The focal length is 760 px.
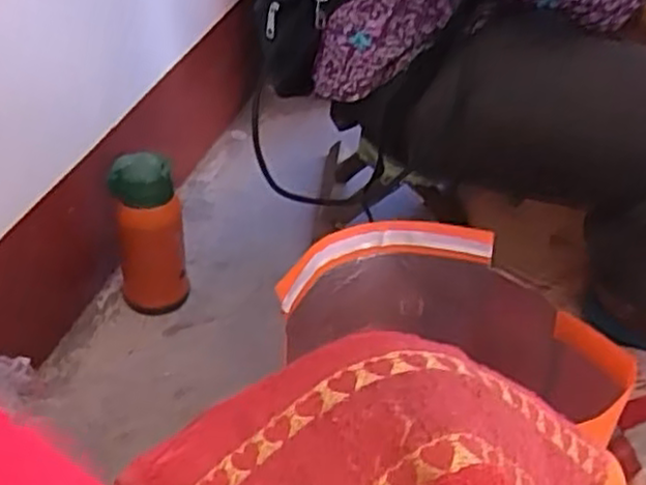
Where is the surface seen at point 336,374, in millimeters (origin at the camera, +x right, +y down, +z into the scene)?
(6, 57, 328)

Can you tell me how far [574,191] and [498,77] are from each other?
0.118m

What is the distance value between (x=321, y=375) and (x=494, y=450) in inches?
3.04

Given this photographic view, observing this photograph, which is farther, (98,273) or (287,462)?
(98,273)

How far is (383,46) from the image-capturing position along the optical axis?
72.1 cm

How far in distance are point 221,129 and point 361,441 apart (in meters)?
1.026

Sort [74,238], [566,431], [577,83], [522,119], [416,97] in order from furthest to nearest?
[74,238] → [416,97] → [522,119] → [577,83] → [566,431]

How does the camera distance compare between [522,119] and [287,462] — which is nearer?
[287,462]

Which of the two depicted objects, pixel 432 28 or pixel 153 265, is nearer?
pixel 432 28

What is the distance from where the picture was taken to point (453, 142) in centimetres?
73.7

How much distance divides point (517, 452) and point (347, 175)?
2.834 ft

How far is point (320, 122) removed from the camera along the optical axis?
1.185m

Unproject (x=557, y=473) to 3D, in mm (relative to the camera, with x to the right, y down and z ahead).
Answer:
(117, 115, 390)

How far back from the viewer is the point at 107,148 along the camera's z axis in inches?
33.35

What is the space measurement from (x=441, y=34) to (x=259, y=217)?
46.5 centimetres

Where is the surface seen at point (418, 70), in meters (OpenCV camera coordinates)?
(0.089, -0.160, 0.711)

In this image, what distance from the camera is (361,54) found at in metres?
0.737

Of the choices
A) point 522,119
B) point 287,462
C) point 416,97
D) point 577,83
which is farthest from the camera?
point 416,97

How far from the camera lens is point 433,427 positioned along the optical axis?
30.1 cm

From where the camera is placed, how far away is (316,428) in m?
0.314

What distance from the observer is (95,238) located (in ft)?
3.014

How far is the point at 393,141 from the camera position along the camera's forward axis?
790 millimetres

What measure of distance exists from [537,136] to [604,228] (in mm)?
95
